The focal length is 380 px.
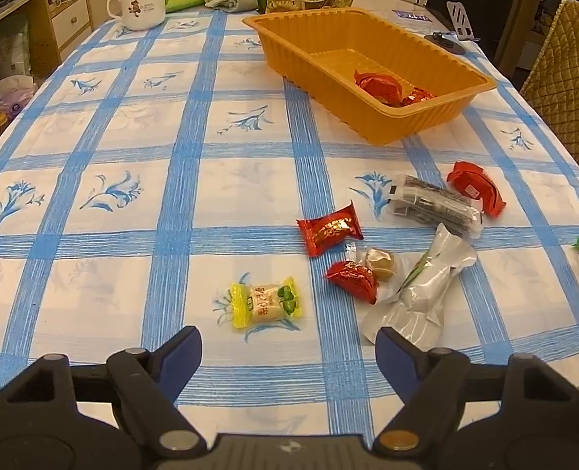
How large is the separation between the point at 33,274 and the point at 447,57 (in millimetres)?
526

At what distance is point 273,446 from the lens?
5.8 centimetres

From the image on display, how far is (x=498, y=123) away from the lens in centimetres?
45.2

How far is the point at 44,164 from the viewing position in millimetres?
337

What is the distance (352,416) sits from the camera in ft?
0.689

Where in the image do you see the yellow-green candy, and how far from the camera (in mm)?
(266, 301), 247 mm

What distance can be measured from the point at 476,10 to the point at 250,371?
1.226 m

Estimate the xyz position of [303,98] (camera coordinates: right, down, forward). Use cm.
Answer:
(1.7, -16.3, 43.0)

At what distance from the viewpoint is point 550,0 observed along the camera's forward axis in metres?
2.615

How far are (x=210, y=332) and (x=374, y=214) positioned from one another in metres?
0.170

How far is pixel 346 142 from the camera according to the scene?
1.244ft

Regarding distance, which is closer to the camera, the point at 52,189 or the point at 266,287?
the point at 266,287

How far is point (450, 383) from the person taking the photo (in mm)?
77

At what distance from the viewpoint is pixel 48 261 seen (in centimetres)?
26.2

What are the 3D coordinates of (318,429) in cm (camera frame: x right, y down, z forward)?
(1.8, 11.7, 20.4)

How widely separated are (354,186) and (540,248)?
19.8 centimetres

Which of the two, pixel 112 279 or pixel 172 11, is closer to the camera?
pixel 112 279

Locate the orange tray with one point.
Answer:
(445,118)

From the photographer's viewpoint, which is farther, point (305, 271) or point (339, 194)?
point (339, 194)
